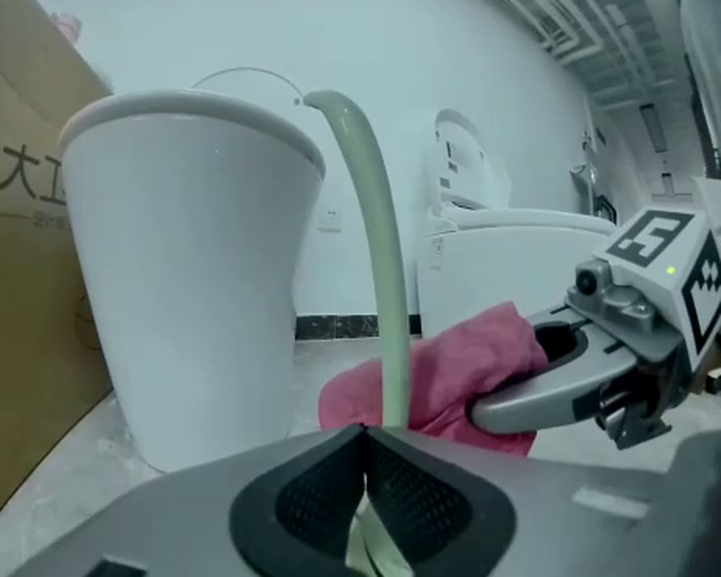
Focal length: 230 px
What is the depth value of the white round container at [189, 272]?
Options: 184 millimetres | 125 millimetres | 85 millimetres | 58 millimetres
184 millimetres
What is the depth value of the spot at pixel [364, 404]?
Options: 157 millimetres | 40 millimetres | 80 millimetres | 20 millimetres
157 millimetres
What is the depth value of the spot at pixel [287, 250]?
Options: 128 millimetres | 264 millimetres
264 millimetres
What is the depth value of the cloth at [454, 381]?
Options: 38 millimetres | 83 millimetres | 56 millimetres | 123 millimetres
123 millimetres
What is the depth value of the spot at pixel [149, 284]?
Options: 481 millimetres | 166 millimetres | 819 millimetres | 282 millimetres
166 millimetres
